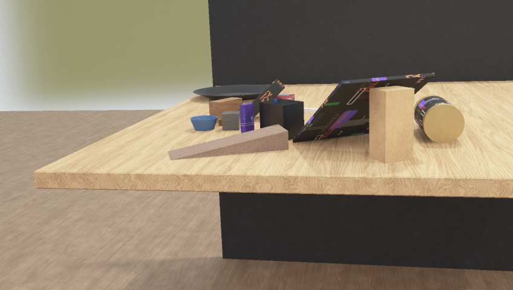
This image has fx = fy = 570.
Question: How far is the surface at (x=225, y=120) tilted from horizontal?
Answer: 90 deg

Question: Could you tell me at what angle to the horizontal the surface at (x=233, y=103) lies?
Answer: 89 deg

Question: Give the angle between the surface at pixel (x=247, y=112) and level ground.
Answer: 90 deg

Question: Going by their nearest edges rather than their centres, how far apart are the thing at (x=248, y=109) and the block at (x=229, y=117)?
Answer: 0.057 m

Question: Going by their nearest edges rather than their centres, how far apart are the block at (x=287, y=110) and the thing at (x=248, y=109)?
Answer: 0.018 m

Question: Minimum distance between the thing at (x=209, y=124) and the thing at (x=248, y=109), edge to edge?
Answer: 0.098 m

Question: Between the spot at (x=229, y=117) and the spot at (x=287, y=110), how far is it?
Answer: 0.169 m

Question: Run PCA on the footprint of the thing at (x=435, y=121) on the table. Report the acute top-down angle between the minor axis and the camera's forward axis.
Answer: 83 deg

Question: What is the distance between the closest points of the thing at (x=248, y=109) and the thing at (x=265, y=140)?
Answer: 0.058 m

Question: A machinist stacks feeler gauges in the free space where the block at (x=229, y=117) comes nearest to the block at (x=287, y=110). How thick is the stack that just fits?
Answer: 0.086 m

